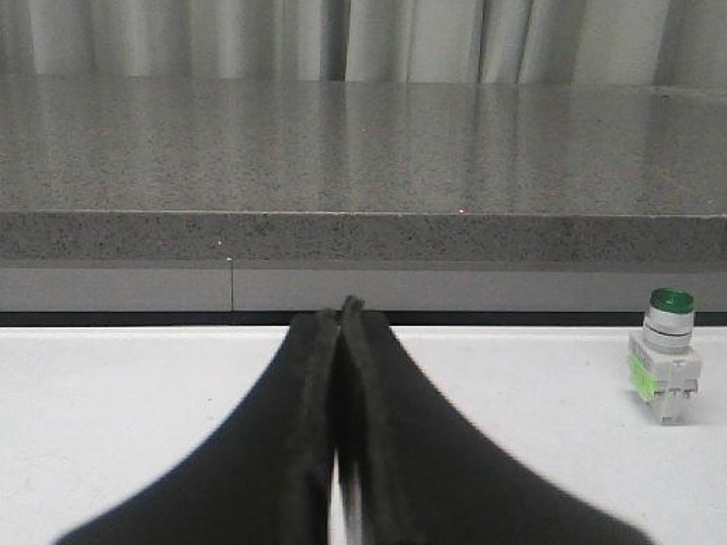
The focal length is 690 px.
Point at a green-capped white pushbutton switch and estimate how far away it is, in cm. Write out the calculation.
Location: (664, 363)
Edge pixels: (664, 288), (664, 423)
Apparent size = 423 - 288 = 135 px
Actual size ≈ 8.4 cm
Depth = focal length · actual size / apparent size = 690 · 8.4 / 135 = 42.9 cm
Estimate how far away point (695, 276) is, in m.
0.53
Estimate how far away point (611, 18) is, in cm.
113.3
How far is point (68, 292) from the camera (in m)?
0.54
